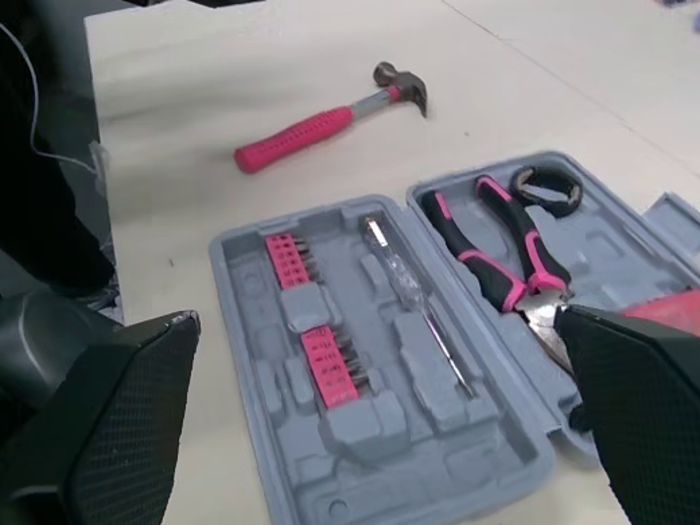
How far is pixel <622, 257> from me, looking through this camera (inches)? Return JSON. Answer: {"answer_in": 12.1}
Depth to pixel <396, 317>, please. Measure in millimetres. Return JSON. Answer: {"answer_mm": 280}
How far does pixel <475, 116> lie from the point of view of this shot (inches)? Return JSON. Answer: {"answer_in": 17.4}
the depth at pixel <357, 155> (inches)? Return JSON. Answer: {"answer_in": 16.1}
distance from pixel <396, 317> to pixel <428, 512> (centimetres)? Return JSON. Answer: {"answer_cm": 10.3}
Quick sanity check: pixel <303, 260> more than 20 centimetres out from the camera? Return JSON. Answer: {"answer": true}
